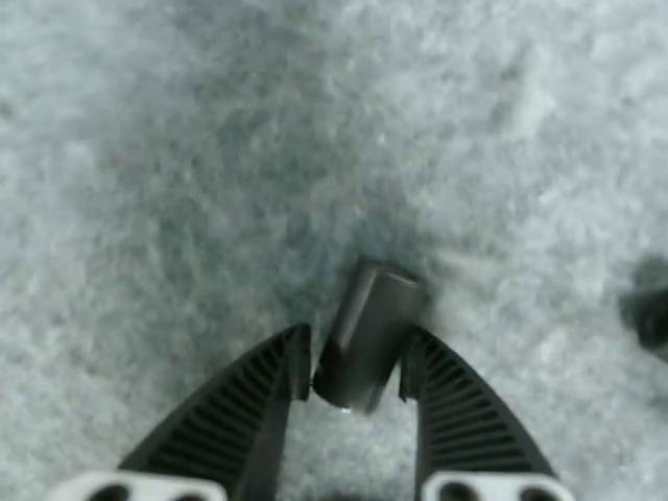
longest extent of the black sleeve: 36 millimeters
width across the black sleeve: 17 millimeters
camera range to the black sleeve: 108 millimeters
